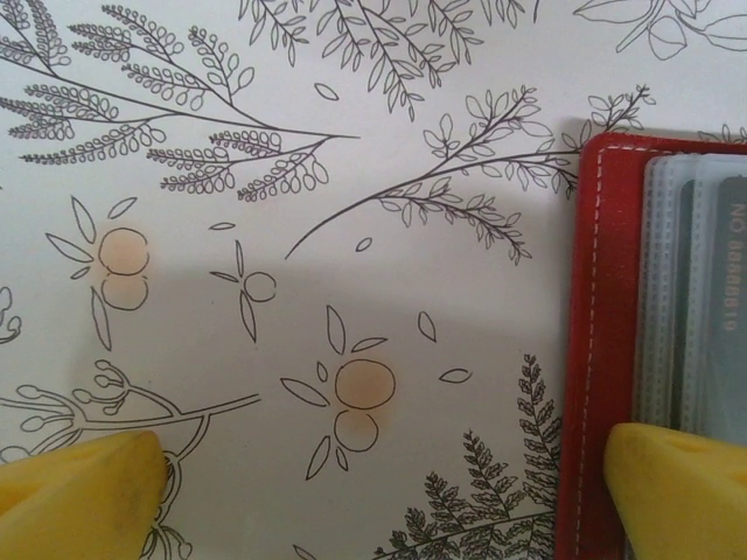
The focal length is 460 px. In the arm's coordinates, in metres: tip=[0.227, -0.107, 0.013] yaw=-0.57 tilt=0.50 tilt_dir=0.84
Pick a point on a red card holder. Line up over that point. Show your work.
Red card holder: at (590, 533)
Where the gripper would land: (384, 441)
Error right in the picture ≈ 0.043 m
Error up in the picture ≈ -0.020 m
Picture right, in the arm's axes = (cos(yaw), sin(yaw)) = (cos(-0.57), sin(-0.57)) = (0.842, -0.540)
Picture up, in the arm's axes = (-sin(yaw), cos(yaw)) = (0.540, 0.842)
Move = error right × picture right + error up × picture up = 0.043 × (0.842, -0.540) + (-0.020) × (0.540, 0.842) = (0.025, -0.040) m
Target = tip + move = (0.227, -0.107) + (0.025, -0.040) = (0.252, -0.147) m
Length of the move = √(0.025² + (-0.040)²) = 0.047 m
Lined up before moving (within 0.02 m)? 0.047 ≥ 0.02, so no
